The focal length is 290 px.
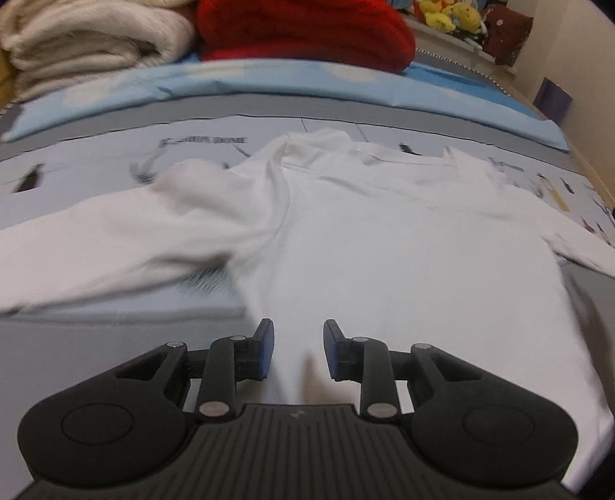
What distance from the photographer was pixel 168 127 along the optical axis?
14.44 inches

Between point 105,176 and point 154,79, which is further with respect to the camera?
point 154,79

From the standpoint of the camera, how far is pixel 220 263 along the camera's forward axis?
245 millimetres

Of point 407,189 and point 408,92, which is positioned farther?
point 408,92

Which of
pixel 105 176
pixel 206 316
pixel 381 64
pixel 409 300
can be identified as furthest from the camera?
pixel 381 64

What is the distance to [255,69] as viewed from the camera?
1.599 feet

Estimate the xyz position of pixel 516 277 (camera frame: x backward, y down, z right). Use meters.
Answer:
(-0.279, 0.028, 0.271)

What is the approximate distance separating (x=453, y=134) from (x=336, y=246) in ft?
1.374

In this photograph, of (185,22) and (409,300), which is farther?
(185,22)

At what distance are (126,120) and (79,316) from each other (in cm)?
34.4

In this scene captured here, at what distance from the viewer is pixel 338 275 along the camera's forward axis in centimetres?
25.2

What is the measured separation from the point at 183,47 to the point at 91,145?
0.337 m

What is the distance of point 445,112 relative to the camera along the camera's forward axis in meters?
0.539

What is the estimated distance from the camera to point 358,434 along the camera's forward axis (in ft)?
0.171

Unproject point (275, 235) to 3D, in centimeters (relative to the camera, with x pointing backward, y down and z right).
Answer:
(-26.9, -1.8, -2.1)

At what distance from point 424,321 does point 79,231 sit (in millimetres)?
356

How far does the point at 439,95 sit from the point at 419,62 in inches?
15.07

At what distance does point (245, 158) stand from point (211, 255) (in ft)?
0.483

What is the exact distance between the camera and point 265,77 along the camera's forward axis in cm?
47.0

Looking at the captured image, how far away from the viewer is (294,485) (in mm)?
39

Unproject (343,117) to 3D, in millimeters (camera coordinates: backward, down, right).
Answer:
(-438, -229, 77)

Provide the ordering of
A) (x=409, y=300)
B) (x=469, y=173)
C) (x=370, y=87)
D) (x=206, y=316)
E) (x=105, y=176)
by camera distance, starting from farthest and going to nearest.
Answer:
(x=370, y=87) > (x=469, y=173) > (x=105, y=176) > (x=409, y=300) > (x=206, y=316)

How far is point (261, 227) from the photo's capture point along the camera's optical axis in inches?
10.77
